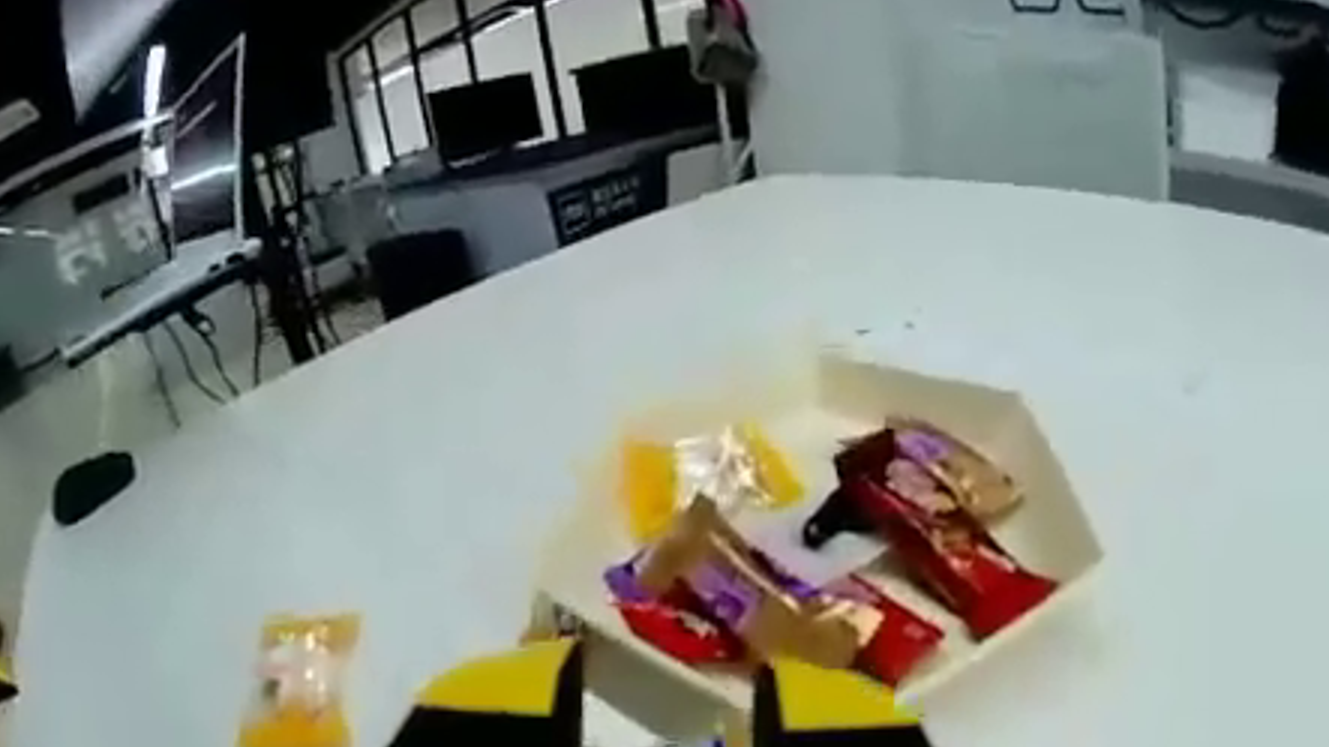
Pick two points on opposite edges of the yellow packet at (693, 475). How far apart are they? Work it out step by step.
Real size ≈ 7.3 cm
Edges: (618, 495), (778, 453)
Apparent size = √((778 − 618)² + (495 − 453)²) = 165 px
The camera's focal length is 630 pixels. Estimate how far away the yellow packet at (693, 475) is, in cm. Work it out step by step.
Distance from the camera = focal length × real size / apparent size = 630 × 7.3 / 165 = 27.9 cm
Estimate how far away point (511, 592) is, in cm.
25.1
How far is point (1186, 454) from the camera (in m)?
0.23
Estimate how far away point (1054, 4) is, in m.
1.69
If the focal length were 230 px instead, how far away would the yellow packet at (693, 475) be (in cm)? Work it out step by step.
Distance from the camera = focal length × real size / apparent size = 230 × 7.3 / 165 = 10.2 cm
